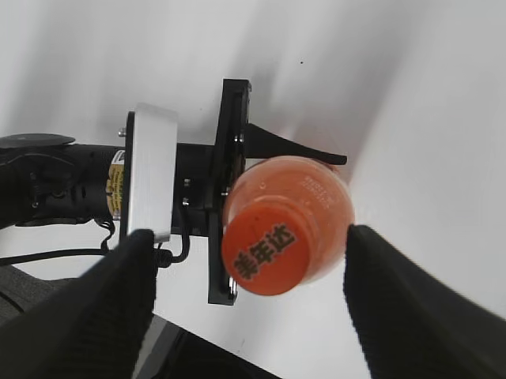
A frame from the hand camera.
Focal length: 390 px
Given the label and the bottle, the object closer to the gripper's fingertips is the bottle.
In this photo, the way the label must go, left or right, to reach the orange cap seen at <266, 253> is right.
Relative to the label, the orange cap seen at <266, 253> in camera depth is closer.
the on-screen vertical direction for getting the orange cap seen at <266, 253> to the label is up
